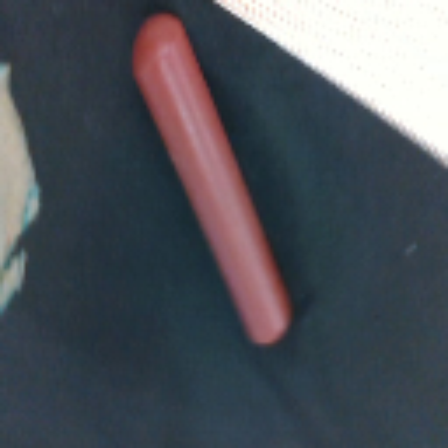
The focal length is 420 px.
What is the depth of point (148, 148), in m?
0.153
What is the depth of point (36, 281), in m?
0.173
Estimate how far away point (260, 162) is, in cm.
15.2
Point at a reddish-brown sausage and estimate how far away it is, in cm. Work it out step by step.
Pixel: (211, 176)
Opposite edges: (187, 189), (239, 169)
Size in the image = √((239 − 187)² + (189 − 169)²) = 56 px
Actual size ≈ 1.9 cm
Depth = focal length × actual size / size in the image = 420 × 1.9 / 56 = 14.2 cm
